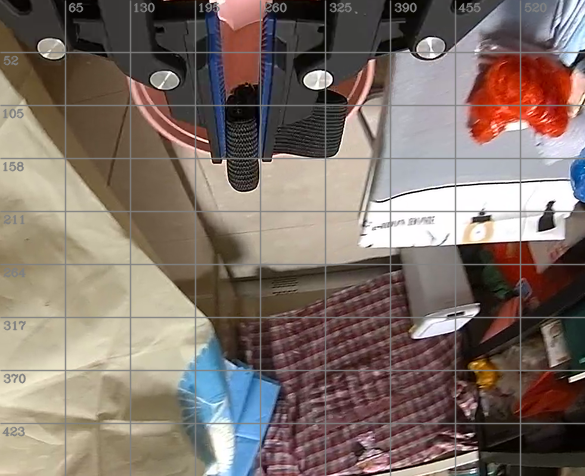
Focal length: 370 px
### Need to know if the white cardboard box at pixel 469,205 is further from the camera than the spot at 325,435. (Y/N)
N

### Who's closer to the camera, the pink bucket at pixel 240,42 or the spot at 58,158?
spot at 58,158

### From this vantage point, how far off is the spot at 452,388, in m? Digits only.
1.114

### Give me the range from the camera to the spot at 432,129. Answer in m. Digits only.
0.375

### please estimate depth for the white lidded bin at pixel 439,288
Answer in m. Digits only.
1.099

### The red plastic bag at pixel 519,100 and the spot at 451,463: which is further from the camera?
spot at 451,463

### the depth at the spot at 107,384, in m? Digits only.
0.272

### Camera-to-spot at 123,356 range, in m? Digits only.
0.299

